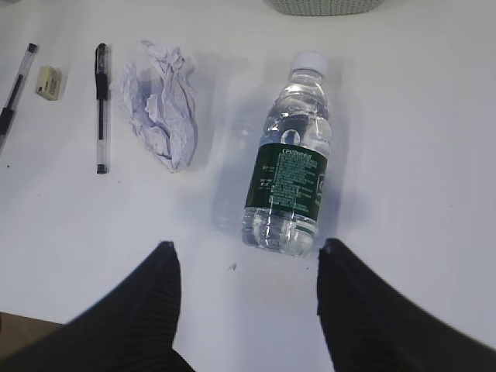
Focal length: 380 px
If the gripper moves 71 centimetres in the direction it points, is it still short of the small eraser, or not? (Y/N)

N

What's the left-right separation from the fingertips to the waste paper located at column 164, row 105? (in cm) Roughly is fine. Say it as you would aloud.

left by seven centimetres

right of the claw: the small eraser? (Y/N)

N

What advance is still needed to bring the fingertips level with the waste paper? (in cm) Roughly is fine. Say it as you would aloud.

twenty-four centimetres

